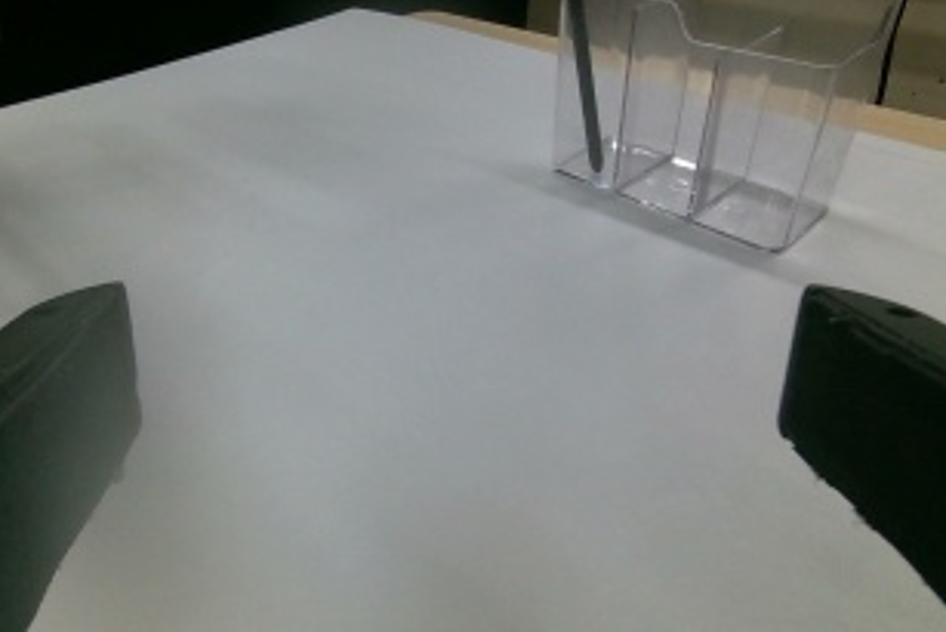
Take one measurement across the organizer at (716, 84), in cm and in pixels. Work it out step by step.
True size ≈ 13.0 cm
Edge pixels: (558, 88), (855, 123)
Apparent size = √((855 - 558)² + (123 - 88)²) = 299 px
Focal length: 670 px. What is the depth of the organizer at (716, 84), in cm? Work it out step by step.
Depth = focal length · true size / apparent size = 670 · 13.0 / 299 = 29.1 cm
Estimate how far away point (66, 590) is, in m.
0.188
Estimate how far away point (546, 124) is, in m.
0.424
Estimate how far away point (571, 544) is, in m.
0.190
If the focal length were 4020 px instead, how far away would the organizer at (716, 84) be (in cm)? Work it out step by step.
Depth = focal length · true size / apparent size = 4020 · 13.0 / 299 = 174.8 cm
